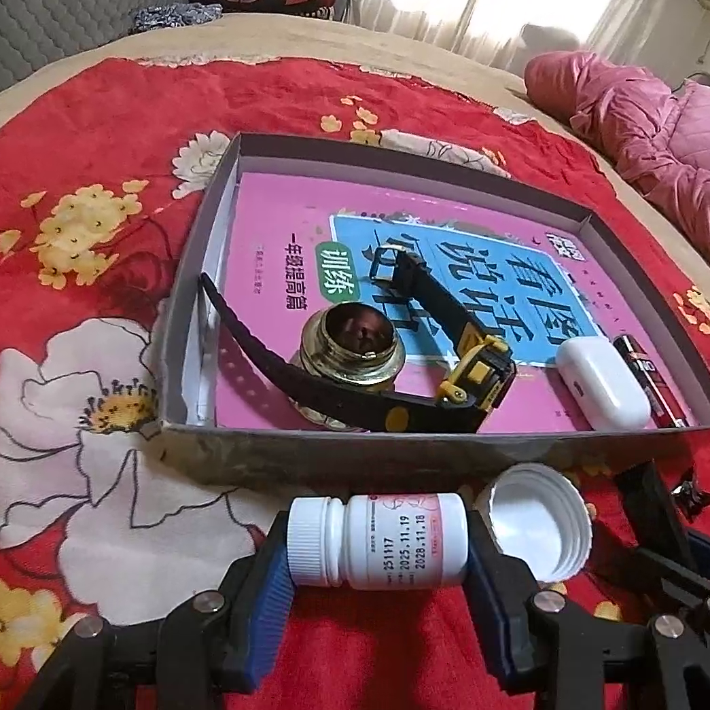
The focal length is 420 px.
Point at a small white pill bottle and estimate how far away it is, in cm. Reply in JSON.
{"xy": [383, 541], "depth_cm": 9.7}
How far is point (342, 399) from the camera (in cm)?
13.8
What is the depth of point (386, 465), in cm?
13.8
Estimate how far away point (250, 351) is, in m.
0.145
